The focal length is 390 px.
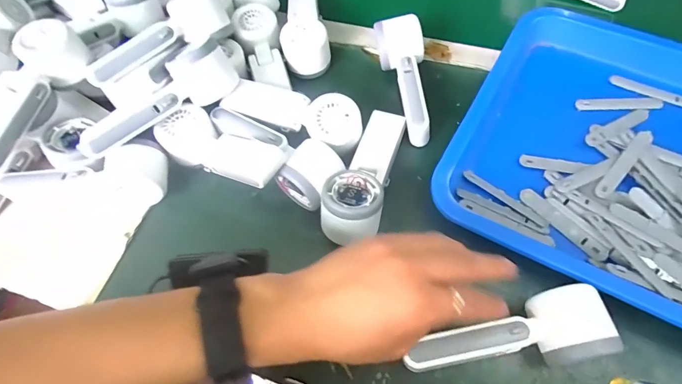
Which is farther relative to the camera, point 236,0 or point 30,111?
point 236,0

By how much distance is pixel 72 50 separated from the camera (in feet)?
1.423

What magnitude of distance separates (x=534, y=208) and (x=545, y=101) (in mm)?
154

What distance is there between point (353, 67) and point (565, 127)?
0.272 metres

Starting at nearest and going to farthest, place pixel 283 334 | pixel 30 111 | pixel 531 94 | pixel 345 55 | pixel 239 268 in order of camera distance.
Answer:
pixel 283 334 → pixel 239 268 → pixel 30 111 → pixel 531 94 → pixel 345 55

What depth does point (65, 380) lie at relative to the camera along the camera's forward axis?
20.5 cm

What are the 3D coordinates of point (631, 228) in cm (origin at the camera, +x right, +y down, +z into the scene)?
(27.8, 3.4, 36.3)

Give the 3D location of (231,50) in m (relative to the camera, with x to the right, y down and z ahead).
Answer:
(-0.131, -0.170, 0.472)

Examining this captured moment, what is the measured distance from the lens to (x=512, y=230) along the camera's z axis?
378 millimetres

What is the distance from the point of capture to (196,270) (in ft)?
0.917

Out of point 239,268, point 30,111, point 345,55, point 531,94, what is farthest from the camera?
point 345,55

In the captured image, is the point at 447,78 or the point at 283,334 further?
the point at 447,78

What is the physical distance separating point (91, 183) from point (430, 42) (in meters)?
0.444

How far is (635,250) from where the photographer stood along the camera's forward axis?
35.3cm

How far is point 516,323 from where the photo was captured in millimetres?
302

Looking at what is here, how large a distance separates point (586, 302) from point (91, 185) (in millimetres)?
491

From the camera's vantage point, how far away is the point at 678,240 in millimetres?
350

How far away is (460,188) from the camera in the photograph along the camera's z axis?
407 mm

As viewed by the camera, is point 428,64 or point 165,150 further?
point 428,64

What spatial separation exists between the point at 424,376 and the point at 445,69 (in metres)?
0.360

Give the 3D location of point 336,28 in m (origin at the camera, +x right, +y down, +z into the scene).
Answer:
(-0.006, -0.222, 0.524)

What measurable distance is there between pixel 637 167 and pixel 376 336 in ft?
1.127

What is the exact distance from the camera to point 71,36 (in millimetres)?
424
